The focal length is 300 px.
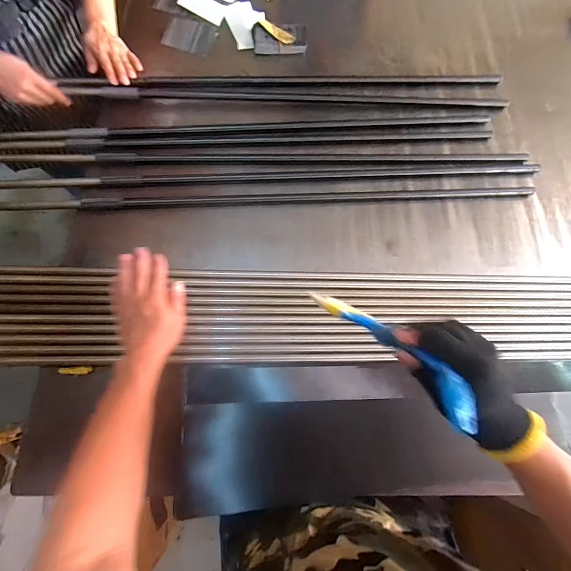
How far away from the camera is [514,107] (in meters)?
0.721

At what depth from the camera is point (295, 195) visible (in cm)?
63.6

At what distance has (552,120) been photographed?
2.255 feet

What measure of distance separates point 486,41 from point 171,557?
1825 mm

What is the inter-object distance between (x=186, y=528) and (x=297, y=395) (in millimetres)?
954

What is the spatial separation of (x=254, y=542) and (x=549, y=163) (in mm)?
925

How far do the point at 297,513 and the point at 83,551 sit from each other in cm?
30.4

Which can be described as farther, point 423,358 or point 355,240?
point 355,240

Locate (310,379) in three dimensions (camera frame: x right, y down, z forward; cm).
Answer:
(5.1, 19.0, 60.8)

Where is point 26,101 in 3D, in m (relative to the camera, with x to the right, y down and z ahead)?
(-0.507, -0.359, 0.592)

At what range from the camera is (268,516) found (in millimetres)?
481

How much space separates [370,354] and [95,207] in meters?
0.559

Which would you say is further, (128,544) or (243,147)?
(243,147)

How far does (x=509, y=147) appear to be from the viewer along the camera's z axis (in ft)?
2.197

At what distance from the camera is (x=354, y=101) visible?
2.286ft

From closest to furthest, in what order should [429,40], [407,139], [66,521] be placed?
[66,521] < [407,139] < [429,40]

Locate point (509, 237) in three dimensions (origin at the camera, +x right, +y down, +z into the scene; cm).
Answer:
(45.2, -9.7, 61.2)

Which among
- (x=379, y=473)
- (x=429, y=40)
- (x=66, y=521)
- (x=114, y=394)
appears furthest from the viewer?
(x=429, y=40)

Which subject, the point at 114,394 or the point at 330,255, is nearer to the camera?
the point at 114,394

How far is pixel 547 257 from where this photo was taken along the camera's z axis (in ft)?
1.957

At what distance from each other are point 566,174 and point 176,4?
991mm

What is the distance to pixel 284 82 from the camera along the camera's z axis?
0.704 m

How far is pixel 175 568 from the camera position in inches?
40.10
